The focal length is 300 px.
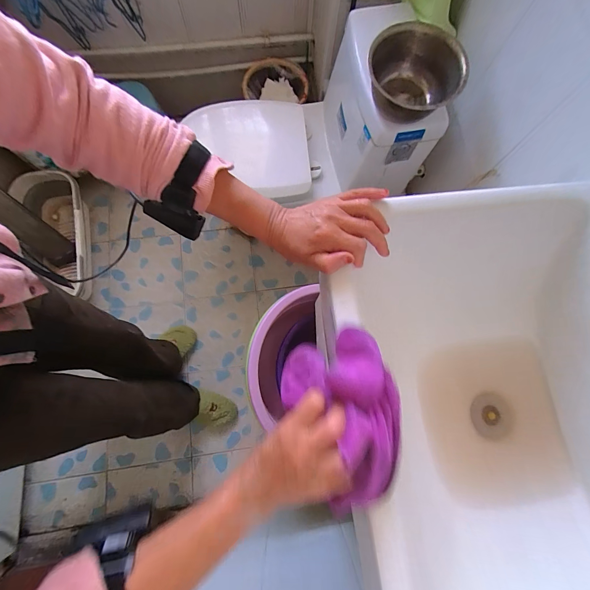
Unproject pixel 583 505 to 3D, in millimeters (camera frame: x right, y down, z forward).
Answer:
(370, 271, 384)

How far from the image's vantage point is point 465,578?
37.7 centimetres

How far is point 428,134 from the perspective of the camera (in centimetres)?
70.2

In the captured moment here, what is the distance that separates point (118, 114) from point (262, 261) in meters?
1.034

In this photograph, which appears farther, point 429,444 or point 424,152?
point 424,152

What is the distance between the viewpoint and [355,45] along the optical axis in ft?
2.875

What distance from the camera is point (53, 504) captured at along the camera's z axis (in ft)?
3.341

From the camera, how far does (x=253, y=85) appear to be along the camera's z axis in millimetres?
1197

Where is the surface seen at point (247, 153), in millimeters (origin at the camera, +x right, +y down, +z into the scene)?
(-164, -491, 1036)

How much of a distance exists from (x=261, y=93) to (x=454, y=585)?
4.910 feet

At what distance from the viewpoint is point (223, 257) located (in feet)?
4.318

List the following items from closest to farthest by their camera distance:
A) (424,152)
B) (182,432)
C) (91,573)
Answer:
(91,573) < (424,152) < (182,432)

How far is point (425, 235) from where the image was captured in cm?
40.4

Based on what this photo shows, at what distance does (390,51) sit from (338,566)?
1153mm

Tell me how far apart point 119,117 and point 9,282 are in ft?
0.885

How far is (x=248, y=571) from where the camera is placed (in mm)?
721

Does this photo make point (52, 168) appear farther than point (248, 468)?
Yes

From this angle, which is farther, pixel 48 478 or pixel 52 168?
pixel 52 168

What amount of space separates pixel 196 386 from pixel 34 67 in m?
1.073

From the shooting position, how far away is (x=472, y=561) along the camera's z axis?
387mm

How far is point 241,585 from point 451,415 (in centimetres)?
64.7

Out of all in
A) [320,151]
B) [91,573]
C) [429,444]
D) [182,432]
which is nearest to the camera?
[91,573]

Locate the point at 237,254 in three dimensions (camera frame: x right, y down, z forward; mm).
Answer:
(-254, -180, 1317)
